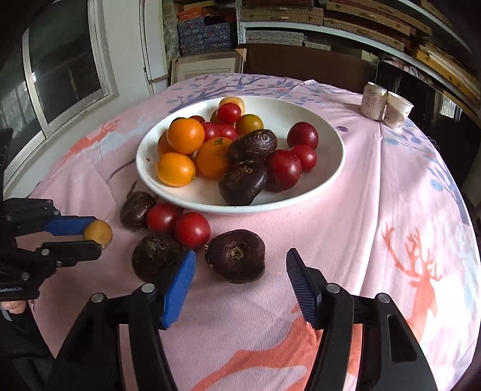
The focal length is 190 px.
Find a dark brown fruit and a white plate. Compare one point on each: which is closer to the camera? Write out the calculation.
Dark brown fruit: pixel (236, 254), depth ≈ 12.0 cm
White plate: pixel (201, 196), depth ≈ 17.6 cm
Comparison: 12.0 < 17.6
Closer: dark brown fruit
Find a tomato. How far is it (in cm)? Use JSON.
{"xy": [192, 228], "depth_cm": 13.6}
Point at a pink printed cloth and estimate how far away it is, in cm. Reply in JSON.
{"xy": [391, 228], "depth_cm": 14.7}
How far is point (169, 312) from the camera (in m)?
0.07
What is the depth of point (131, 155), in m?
0.26
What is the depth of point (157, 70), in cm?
112.0
